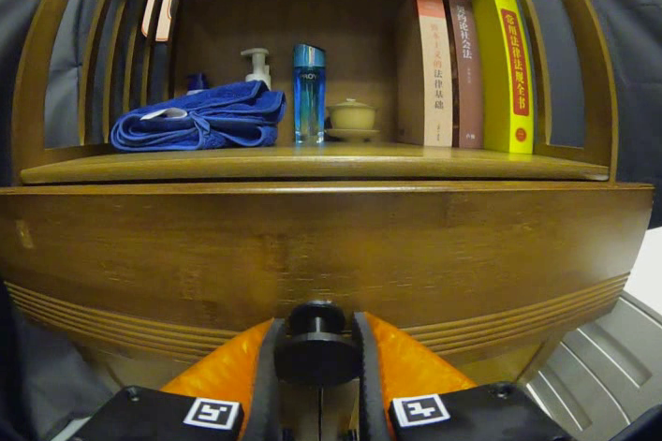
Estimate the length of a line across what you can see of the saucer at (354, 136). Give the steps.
Physical size ≈ 7.0 cm
Edge pixels: (328, 134), (374, 134)
Size in the image = 374 - 328 = 46 px
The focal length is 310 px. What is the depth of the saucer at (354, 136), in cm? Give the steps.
Distance from the camera = focal length * physical size / size in the image = 310 * 7.0 / 46 = 47.2 cm
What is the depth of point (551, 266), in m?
0.15
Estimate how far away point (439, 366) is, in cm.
9.2
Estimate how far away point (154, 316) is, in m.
0.16
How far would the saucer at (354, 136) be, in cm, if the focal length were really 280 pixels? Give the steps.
Distance from the camera = focal length * physical size / size in the image = 280 * 7.0 / 46 = 42.6 cm
